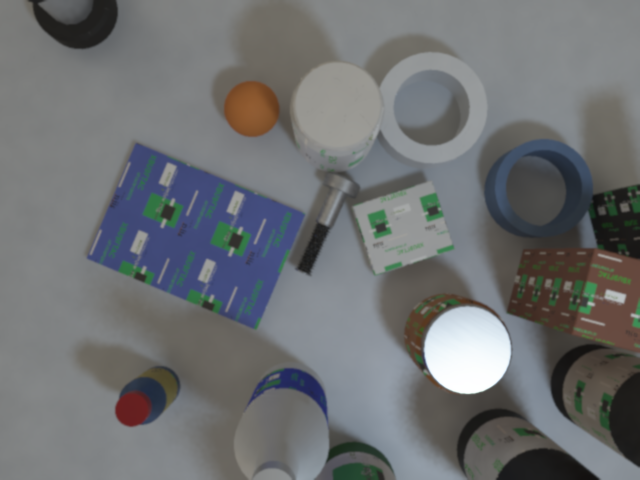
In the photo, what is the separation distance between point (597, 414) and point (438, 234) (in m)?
0.226

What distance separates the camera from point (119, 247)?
76.2cm

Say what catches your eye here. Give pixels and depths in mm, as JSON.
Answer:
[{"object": "jar", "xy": [458, 343], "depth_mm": 654}]

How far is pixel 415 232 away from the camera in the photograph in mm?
744

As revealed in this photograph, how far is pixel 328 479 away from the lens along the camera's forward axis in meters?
0.671

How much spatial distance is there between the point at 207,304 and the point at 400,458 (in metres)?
0.260

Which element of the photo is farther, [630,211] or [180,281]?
[180,281]

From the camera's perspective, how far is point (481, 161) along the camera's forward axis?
0.774 m

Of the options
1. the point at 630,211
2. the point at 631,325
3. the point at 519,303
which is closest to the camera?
the point at 631,325

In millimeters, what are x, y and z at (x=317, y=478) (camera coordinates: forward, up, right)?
(713, -233, -2)

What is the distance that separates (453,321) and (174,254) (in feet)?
0.978

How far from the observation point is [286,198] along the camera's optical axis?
2.535ft

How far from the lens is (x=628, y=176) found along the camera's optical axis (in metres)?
0.773

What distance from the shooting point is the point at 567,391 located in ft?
2.351

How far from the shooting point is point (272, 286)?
0.761m

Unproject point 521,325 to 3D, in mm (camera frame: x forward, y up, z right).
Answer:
(771, -90, 213)

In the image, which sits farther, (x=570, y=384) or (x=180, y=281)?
(x=180, y=281)

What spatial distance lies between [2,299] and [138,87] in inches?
10.48
